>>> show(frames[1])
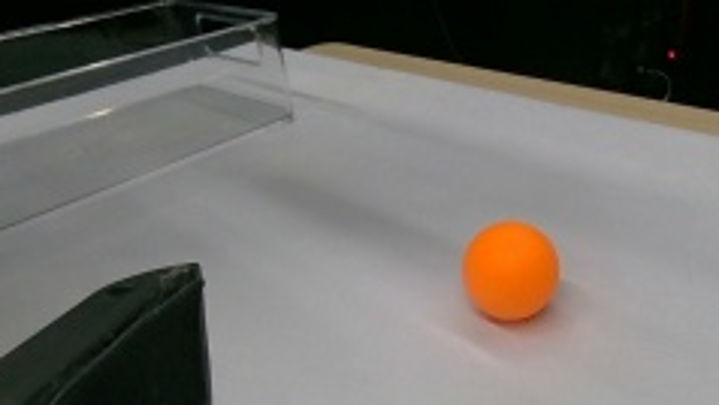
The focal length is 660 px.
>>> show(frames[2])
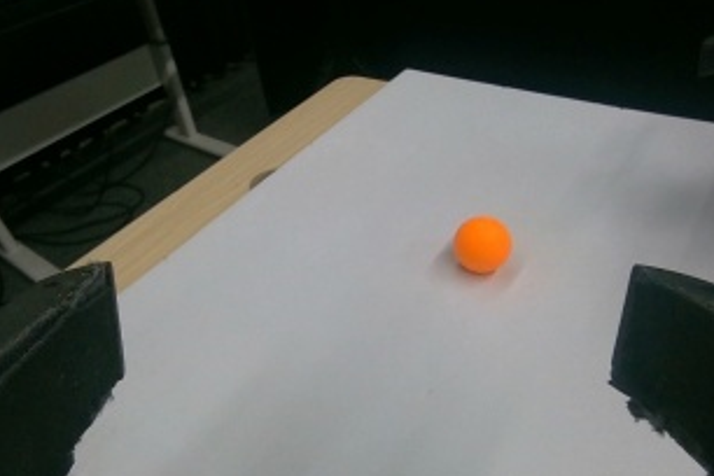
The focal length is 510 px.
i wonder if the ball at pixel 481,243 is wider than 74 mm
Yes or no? no
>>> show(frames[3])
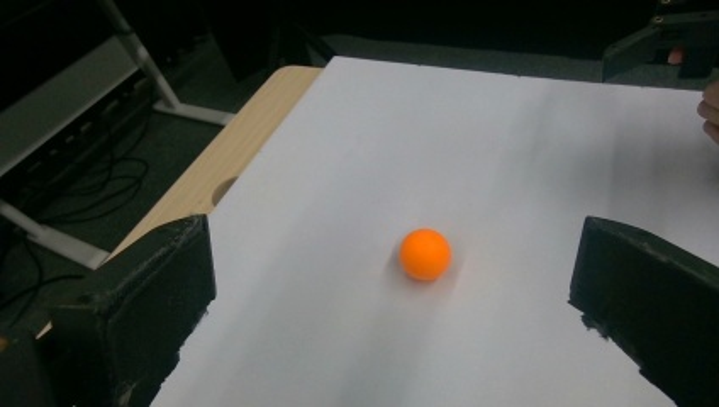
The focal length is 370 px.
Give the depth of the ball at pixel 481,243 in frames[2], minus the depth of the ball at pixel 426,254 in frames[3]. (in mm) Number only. 75
